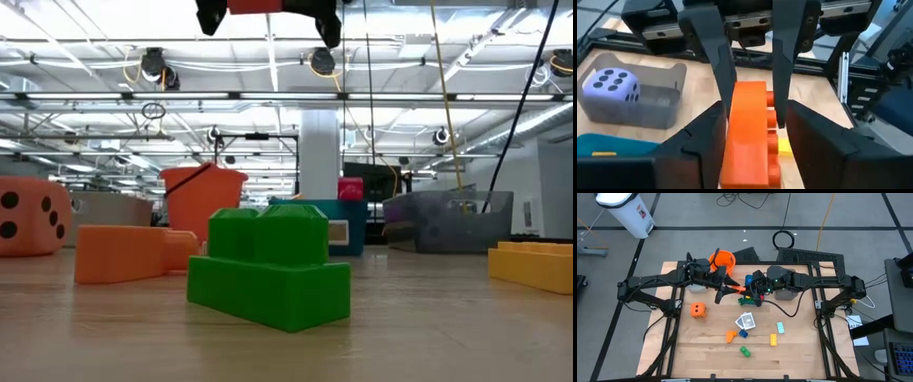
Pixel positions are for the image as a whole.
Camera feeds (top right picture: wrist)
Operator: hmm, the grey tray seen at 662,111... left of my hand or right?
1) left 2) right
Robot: 1)
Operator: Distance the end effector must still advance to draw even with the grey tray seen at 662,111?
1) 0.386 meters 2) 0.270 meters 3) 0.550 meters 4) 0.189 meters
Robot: 2)
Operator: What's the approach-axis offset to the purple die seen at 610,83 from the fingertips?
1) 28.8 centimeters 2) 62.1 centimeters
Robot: 1)
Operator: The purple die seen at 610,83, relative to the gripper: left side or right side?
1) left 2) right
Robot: 1)
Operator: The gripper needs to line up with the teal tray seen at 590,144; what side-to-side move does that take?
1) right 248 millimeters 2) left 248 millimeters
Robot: 2)
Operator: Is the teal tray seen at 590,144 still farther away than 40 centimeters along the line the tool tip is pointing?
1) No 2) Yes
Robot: 1)
